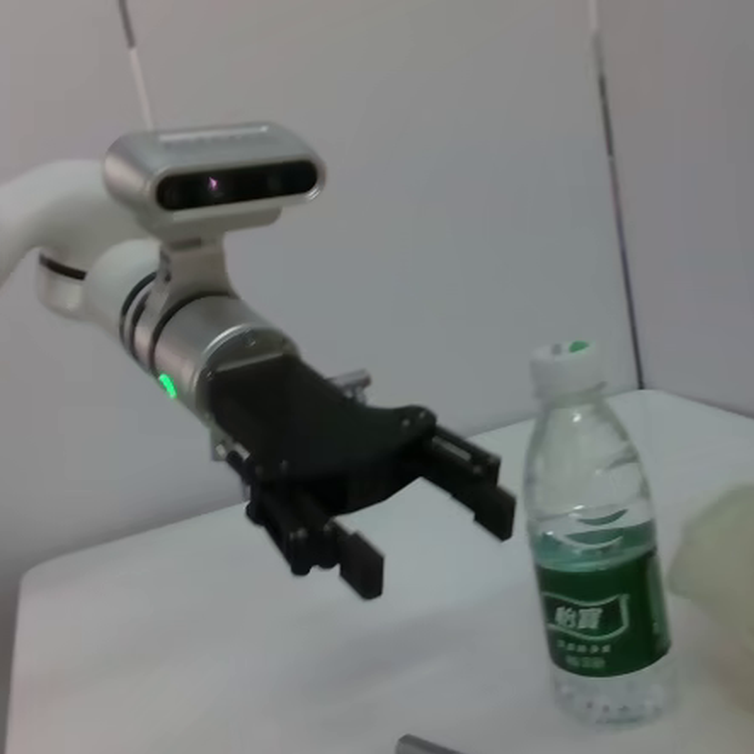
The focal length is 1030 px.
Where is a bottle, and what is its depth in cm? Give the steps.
Pixel: (588, 492)
Edge pixels: (567, 345), (617, 724)
Apparent span = √((617 - 567)² + (724 - 345)²) = 382 px
Physical span ≈ 17.9 cm
Depth = focal length × physical span / apparent span = 1030 × 17.9 / 382 = 48.3 cm
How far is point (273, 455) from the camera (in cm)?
44.1
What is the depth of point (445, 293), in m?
0.946
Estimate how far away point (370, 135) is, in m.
0.893
